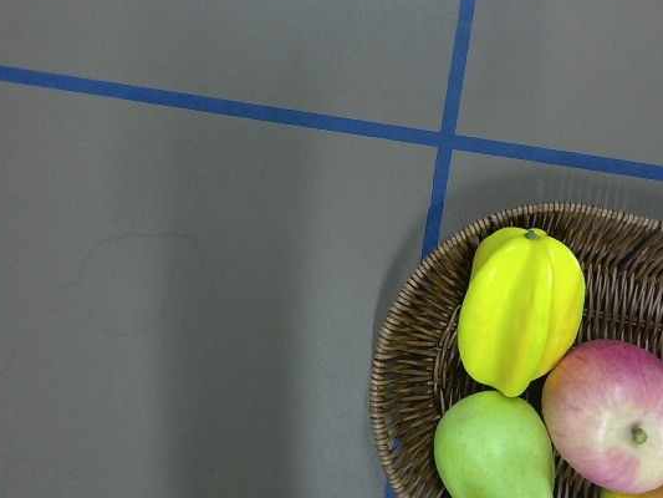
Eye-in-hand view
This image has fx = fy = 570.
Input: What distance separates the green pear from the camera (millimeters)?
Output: 328
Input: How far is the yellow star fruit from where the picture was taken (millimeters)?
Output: 316
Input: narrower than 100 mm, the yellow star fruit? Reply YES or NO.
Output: YES
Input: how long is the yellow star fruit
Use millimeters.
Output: 100
